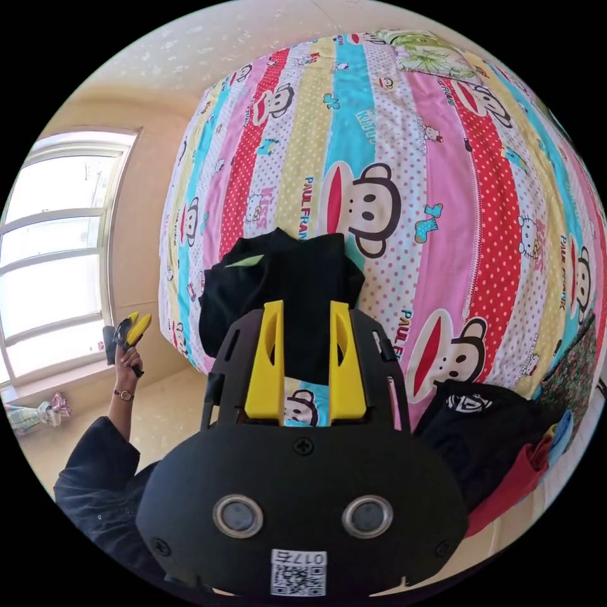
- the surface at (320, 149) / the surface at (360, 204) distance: 0.165m
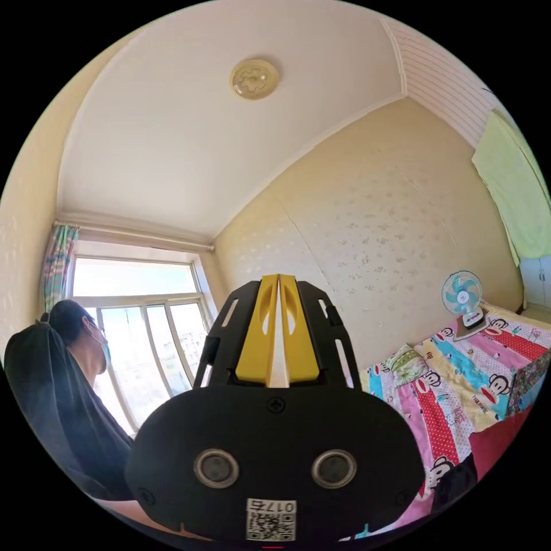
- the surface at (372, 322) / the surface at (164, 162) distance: 2.510m
